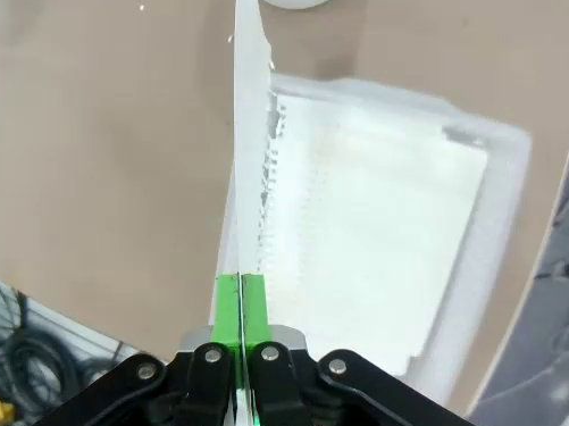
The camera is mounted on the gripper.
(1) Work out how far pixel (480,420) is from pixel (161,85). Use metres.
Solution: 1.572 m
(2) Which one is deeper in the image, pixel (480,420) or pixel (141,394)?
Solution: Pixel (480,420)
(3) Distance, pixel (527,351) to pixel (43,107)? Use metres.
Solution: 1.526 m
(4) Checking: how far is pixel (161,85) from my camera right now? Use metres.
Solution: 0.383 m
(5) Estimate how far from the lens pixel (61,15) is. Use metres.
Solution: 0.389 m
